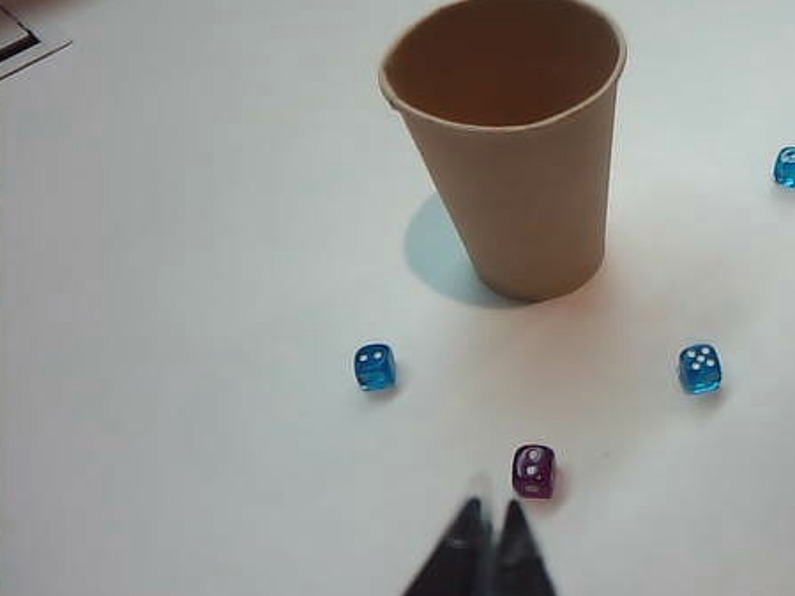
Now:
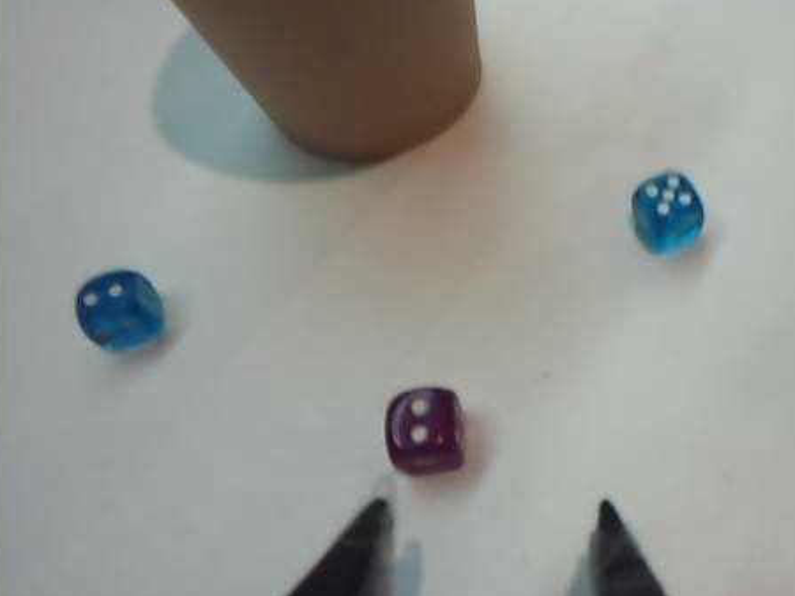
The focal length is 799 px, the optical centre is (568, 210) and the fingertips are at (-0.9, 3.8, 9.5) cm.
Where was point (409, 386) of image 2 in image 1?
[530, 443]
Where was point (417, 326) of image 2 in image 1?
[539, 409]
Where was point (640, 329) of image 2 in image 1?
[670, 438]
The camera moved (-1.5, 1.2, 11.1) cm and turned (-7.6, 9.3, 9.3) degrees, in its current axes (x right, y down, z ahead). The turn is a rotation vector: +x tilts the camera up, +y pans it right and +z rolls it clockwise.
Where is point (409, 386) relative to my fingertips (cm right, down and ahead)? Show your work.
In image 1: (530, 443)
Lens distortion: small
With the camera's turn undone = (530, 443) rotated by (7.6, -9.3, -9.3) degrees = (431, 348)
Disparity in y = 348 - 386 = -38 px
Pixels from centre = 348 - 210 = 138 px
Depth = (focal length · move down - pixels from centre · move ahead) / disparity = (799 · 1.2 - 138 · 11.1) / (-38) = (958.8 - 1531.8) / (-38) = -573 / (-38) = 15.1 cm
Right of the camera = (x - centre x) · depth / focal length = (409 - 568) · 15.1 / 799 = -3.0 cm
Down from the camera = (y - centre y) · depth / focal length = (386 - 210) · 15.1 / 799 = 3.3 cm
From the fingertips = (right, down, depth) - fingertips = (-3.0, 3.3, 15.1) - (-0.9, 3.8, 9.5) = (-2.1, -0.5, 5.6) cm
Between the fingers? no
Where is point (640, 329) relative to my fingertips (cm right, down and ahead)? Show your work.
In image 1: (670, 438)
Lens distortion: small
With the camera's turn undone = (670, 438) rotated by (7.6, -9.3, -9.3) degrees = (565, 317)
Disparity in x = 565 - 640 = -75 px
Pixels from centre = 565 - 568 = -3 px
Depth = (focal length · move right - pixels from centre · move ahead) / disparity = (799 · (-1.5) - (-3) · 11.1) / (-75) = (-1198.5 - (-33.3)) / (-75) = -1165.2 / (-75) = 15.5 cm
Right of the camera = (x - centre x) · depth / focal length = (640 - 568) · 15.5 / 799 = 1.4 cm
Down from the camera = (y - centre y) · depth / focal length = (329 - 210) · 15.5 / 799 = 2.3 cm
From the fingertips = (right, down, depth) - fingertips = (1.4, 2.3, 15.5) - (-0.9, 3.8, 9.5) = (2.3, -1.5, 6.0) cm
Between the fingers? no
